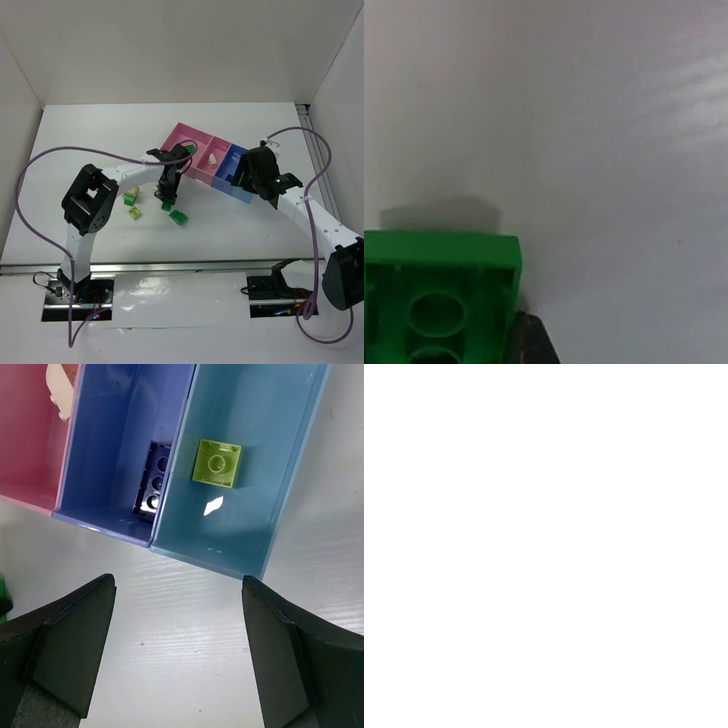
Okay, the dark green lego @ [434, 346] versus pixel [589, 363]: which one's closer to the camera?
The dark green lego @ [434, 346]

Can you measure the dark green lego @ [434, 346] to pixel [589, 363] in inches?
1.7 inches

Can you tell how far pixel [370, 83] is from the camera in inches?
4.7 inches

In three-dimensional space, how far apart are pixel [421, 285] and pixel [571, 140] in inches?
1.6 inches

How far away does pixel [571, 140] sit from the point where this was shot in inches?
5.1 inches

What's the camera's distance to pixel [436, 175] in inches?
5.1 inches

